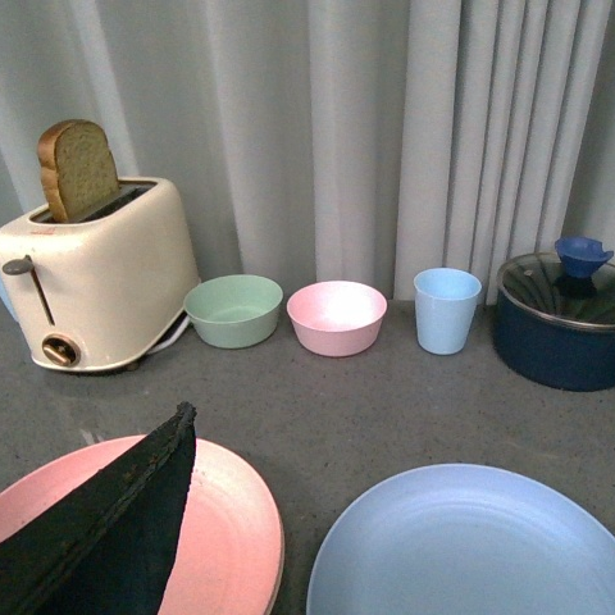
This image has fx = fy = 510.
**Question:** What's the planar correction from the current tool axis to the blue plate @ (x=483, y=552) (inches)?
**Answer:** 3.2 in right; 10.7 in down.

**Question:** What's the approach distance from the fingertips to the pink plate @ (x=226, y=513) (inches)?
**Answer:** 7.4 in.

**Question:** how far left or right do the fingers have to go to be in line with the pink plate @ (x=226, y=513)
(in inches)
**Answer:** 4.5 in left.

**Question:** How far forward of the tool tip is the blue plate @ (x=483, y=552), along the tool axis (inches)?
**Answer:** 6.4 in.

